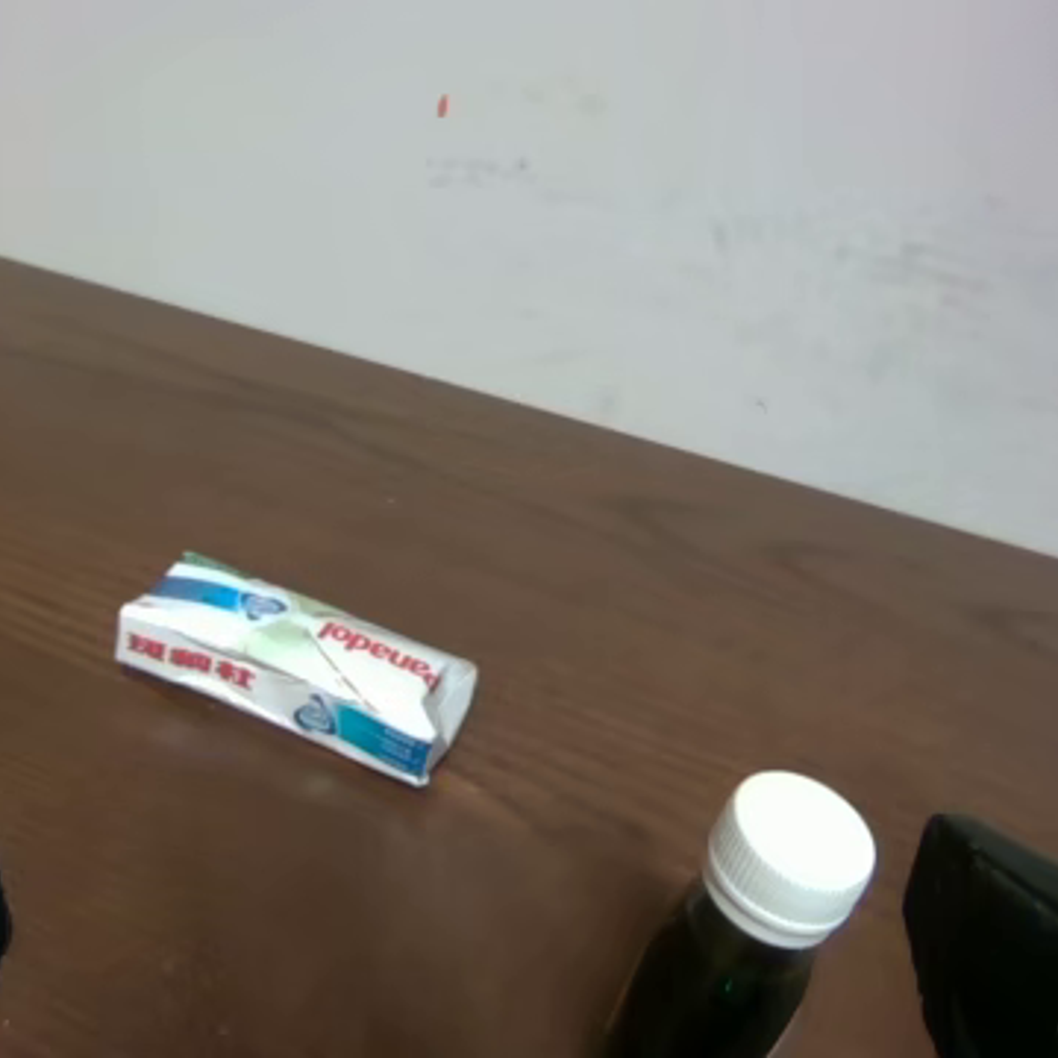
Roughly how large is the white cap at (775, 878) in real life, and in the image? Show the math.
Real size ≈ 3.3 cm
Opposite edges: (743, 926), (833, 792)
Apparent size = √((833 − 743)² + (926 − 792)²) = 161 px
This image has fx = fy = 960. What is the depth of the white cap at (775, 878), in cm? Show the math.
Depth = focal length × real size / apparent size = 960 × 3.3 / 161 = 19.7 cm
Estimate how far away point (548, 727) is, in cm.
36.7
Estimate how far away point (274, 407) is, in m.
0.560
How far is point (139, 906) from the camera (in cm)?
27.3
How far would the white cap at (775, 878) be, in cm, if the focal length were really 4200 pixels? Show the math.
Depth = focal length × real size / apparent size = 4200 × 3.3 / 161 = 86.1 cm
